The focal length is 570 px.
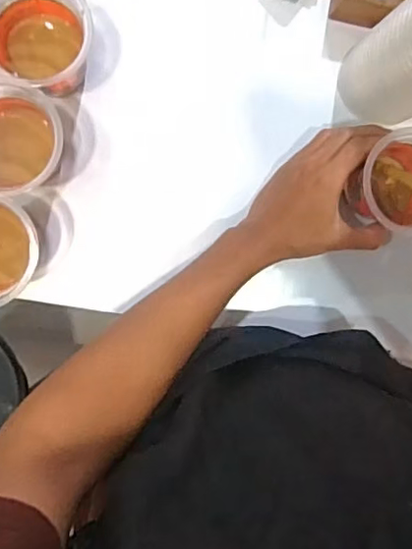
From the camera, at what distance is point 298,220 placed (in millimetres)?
494

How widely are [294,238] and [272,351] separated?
98 millimetres

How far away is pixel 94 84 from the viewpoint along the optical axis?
0.533 meters

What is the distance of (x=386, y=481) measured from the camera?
14.00 inches

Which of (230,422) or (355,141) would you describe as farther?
(355,141)

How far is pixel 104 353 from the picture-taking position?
42.3 cm

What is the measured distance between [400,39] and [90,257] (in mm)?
337

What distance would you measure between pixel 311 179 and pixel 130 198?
17.6 centimetres

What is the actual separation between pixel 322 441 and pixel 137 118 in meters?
0.332

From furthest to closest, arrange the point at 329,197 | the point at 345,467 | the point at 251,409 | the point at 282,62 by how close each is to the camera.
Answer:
the point at 282,62 > the point at 329,197 > the point at 251,409 > the point at 345,467

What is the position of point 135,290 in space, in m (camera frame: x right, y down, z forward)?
(-0.068, 0.014, 0.561)

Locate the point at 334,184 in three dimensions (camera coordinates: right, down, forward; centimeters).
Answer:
(11.3, -8.0, 49.0)

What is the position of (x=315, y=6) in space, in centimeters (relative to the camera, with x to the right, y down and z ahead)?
(11.1, -27.2, 54.5)

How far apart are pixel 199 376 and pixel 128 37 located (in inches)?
12.82

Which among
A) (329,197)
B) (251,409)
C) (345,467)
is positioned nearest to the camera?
(345,467)

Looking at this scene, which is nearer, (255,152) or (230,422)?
(230,422)

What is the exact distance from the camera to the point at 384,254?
57.3 centimetres

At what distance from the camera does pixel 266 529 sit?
0.314 m

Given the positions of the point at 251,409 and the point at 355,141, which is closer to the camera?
the point at 251,409

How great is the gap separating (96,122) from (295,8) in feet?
0.755

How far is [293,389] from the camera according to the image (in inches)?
17.48

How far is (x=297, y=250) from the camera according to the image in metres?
0.498

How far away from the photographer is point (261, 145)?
1.809 feet
